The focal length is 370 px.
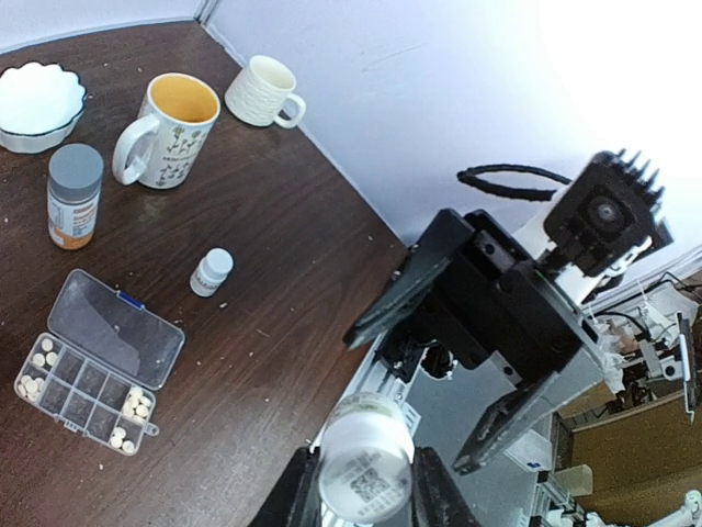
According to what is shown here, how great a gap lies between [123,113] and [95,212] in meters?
0.21

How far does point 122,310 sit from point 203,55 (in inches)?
21.02

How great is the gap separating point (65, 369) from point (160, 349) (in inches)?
3.89

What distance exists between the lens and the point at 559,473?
2102mm

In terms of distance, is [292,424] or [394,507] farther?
[292,424]

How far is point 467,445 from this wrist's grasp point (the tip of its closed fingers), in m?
0.07

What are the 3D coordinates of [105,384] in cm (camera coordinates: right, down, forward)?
(-23.4, 10.1, 27.3)

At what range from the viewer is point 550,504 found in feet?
2.11

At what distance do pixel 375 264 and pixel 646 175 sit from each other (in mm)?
519

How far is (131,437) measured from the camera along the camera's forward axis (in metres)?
0.27

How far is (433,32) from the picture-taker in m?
0.53

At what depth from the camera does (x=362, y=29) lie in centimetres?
56.8

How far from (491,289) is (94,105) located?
1.758 feet

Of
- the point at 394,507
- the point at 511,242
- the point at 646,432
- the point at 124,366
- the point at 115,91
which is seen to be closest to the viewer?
the point at 394,507

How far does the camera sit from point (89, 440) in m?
0.25

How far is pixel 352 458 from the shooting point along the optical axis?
0.09m

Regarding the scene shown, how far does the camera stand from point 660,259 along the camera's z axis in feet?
1.77

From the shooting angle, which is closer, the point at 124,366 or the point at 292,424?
the point at 124,366

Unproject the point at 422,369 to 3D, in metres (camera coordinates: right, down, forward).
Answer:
(0.099, 0.152, 0.574)

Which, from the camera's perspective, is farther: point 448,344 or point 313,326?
point 313,326

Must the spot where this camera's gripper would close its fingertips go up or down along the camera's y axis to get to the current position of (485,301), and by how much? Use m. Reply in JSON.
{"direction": "up", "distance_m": 0.038}

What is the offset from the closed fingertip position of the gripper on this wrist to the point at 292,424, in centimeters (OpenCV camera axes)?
(-8.0, 11.8, 30.0)

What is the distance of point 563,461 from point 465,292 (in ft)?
9.64

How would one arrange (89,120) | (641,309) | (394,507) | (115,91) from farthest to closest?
(641,309) > (115,91) > (89,120) > (394,507)

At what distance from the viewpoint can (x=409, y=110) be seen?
2.030 ft

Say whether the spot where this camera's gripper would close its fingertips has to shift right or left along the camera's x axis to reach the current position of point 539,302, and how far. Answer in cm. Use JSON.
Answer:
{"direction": "right", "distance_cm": 8.5}

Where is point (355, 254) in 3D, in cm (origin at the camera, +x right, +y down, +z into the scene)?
(-0.9, -3.3, 59.6)
